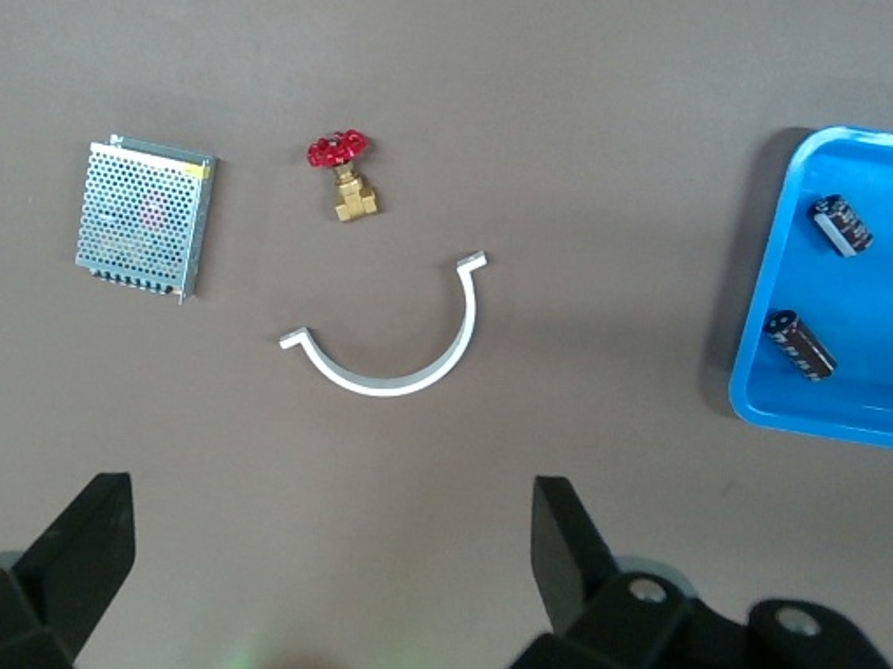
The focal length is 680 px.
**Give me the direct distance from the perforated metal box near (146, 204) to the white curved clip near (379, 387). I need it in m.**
Somewhere around 0.262 m.

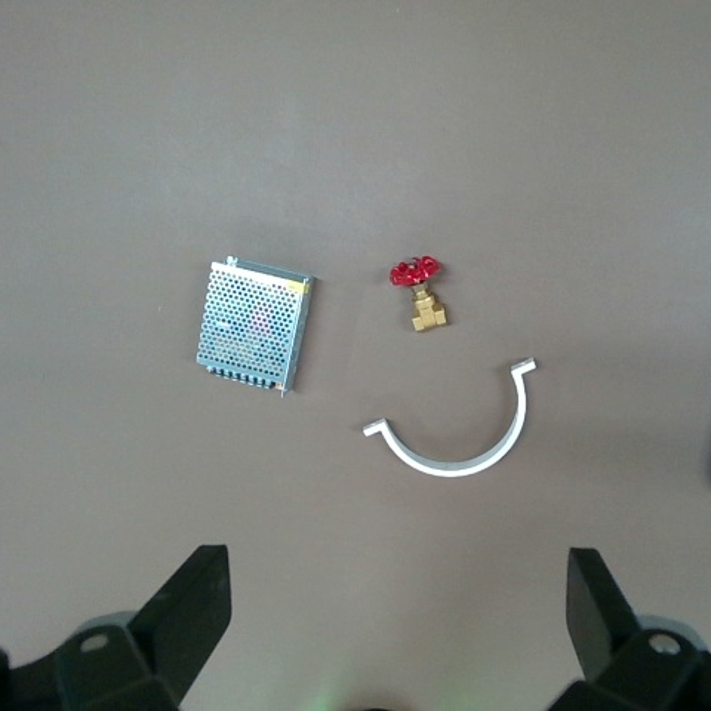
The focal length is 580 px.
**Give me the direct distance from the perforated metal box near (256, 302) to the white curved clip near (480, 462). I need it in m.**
Somewhere around 0.293 m.

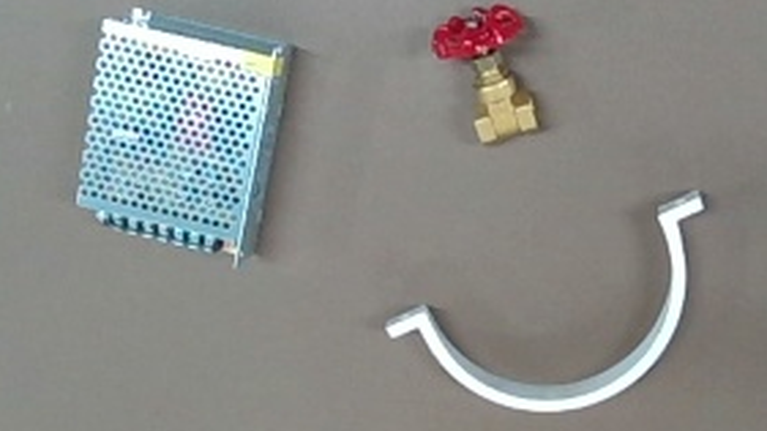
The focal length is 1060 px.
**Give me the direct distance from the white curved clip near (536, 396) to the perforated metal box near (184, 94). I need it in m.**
Somewhere around 0.269 m.

